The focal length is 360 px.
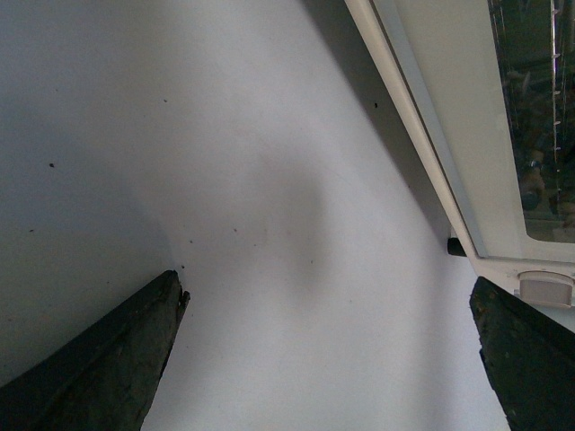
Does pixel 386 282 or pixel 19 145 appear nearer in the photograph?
pixel 19 145

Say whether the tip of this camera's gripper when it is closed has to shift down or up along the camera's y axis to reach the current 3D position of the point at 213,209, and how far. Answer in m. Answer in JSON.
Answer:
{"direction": "up", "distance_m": 0.022}

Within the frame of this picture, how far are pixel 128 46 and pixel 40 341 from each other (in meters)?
0.074

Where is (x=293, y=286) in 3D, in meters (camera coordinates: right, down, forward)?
(0.003, 0.028, 0.152)

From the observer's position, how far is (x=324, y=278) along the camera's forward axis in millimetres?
173

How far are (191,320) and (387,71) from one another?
5.12 inches

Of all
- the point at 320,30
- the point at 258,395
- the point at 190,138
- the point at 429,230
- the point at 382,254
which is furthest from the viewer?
the point at 429,230

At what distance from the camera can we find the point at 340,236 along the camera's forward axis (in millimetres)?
185

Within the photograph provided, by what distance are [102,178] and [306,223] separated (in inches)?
3.57

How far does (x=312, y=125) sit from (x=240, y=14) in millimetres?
55

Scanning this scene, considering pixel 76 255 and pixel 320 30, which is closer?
pixel 76 255

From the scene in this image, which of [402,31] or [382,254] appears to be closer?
[402,31]

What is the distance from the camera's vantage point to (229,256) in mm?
121

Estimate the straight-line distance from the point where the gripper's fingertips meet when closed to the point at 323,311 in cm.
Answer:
7.6

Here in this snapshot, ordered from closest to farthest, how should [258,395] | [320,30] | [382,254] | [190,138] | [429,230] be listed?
[190,138]
[258,395]
[320,30]
[382,254]
[429,230]

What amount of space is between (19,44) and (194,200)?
0.054 m

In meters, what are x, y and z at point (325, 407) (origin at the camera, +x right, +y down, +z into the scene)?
(0.019, 0.092, 0.175)

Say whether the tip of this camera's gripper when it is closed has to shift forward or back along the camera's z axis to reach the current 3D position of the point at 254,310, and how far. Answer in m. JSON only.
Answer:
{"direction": "forward", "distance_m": 0.030}

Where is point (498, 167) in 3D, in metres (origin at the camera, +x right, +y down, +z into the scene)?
(0.117, -0.029, 0.197)

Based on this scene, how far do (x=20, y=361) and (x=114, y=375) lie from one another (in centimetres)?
2.2

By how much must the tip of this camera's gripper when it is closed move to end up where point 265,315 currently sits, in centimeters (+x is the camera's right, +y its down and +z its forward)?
(-1.9, 1.8, 3.6)

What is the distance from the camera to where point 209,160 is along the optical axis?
0.372ft

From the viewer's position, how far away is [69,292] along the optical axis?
81mm

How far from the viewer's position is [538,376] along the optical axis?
75 millimetres

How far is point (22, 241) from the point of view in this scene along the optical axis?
0.074 metres

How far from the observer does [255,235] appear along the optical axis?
0.132 metres

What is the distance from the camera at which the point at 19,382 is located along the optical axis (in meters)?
0.061
